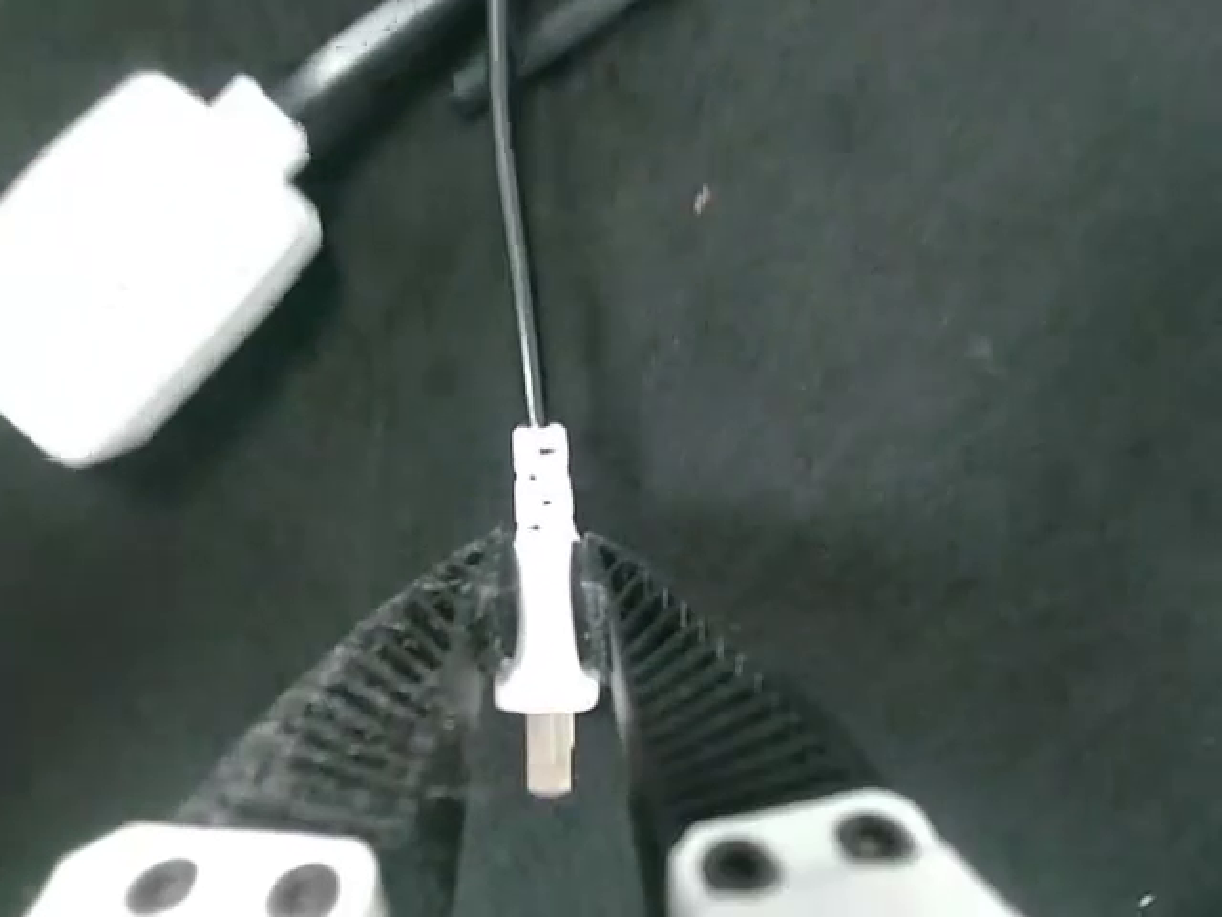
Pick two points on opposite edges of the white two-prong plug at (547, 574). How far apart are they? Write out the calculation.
Physical size ≈ 5.3 cm
Edge pixels: (547, 426), (547, 795)
Apparent size = 795 − 426 = 369 px
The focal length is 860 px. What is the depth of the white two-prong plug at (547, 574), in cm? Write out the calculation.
Depth = focal length × physical size ÷ apparent size = 860 × 5.3 ÷ 369 = 12.4 cm
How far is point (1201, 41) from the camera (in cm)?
13.1
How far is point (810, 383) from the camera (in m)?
0.138
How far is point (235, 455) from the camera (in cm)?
13.8
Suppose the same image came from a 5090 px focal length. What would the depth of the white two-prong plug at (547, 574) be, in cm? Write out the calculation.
Depth = focal length × physical size ÷ apparent size = 5090 × 5.3 ÷ 369 = 73.1 cm
